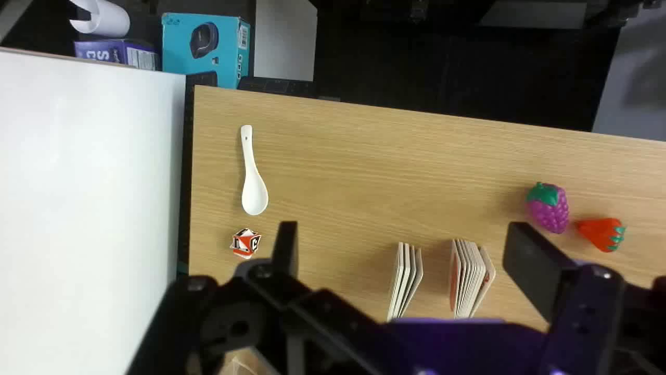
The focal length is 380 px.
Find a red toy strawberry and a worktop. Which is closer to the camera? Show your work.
Red toy strawberry: pixel (599, 233), depth: about 49.9 cm
Worktop: pixel (364, 157), depth: about 57.1 cm
Comparison: 49.9 < 57.1
Answer: red toy strawberry
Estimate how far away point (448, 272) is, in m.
0.58
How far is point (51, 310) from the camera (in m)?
0.48
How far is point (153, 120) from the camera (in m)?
0.59
